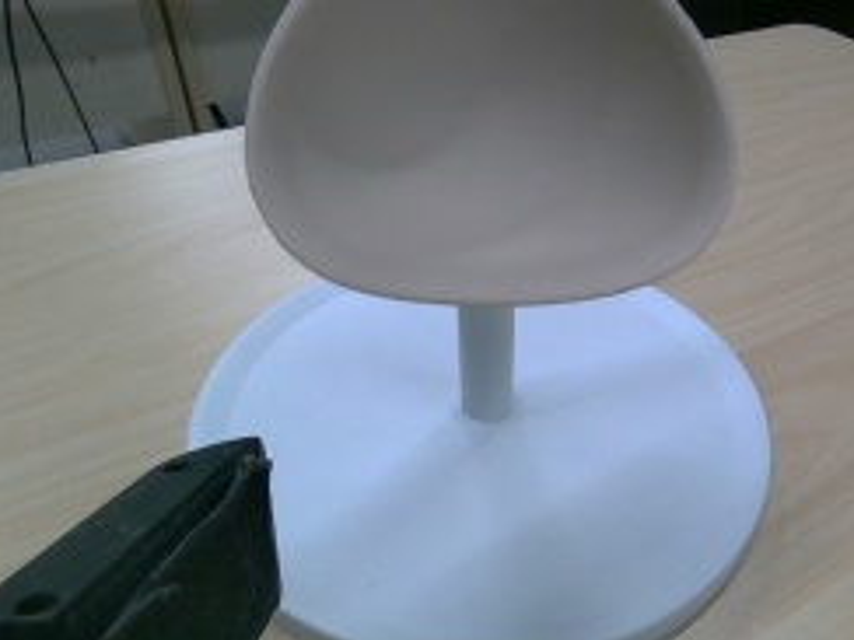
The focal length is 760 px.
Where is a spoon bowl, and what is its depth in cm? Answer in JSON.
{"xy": [491, 148], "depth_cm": 14.2}
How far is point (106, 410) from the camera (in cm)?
27.4
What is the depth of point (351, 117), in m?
0.133
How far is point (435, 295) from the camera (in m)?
0.129
